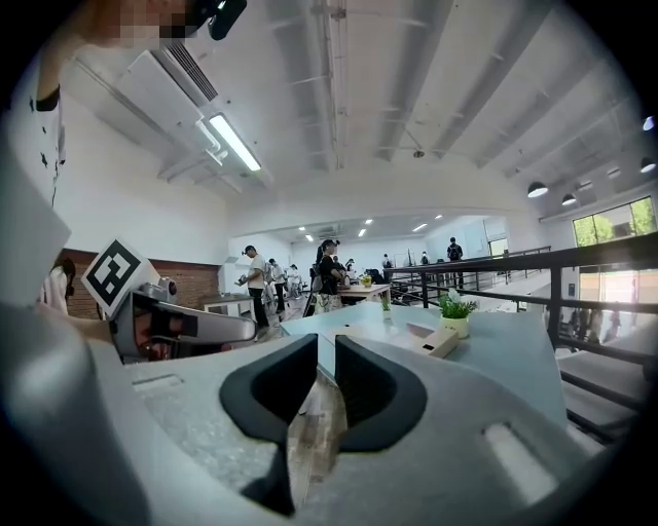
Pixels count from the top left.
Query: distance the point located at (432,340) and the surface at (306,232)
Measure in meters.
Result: 5.14 m
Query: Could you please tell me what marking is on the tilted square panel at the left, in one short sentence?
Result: It has a blocky black-and-white pattern, like a fiducial marker.
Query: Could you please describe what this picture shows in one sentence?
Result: A wide-angle view from a gripper with black jaws shows a bright, white-walled room with tables, a small potted plant, dark railings and several people standing in the background.
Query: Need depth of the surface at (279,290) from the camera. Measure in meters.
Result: 4.66 m
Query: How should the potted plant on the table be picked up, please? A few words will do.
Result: Gently by the pot, keeping it upright.
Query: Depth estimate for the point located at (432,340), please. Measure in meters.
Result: 0.40 m
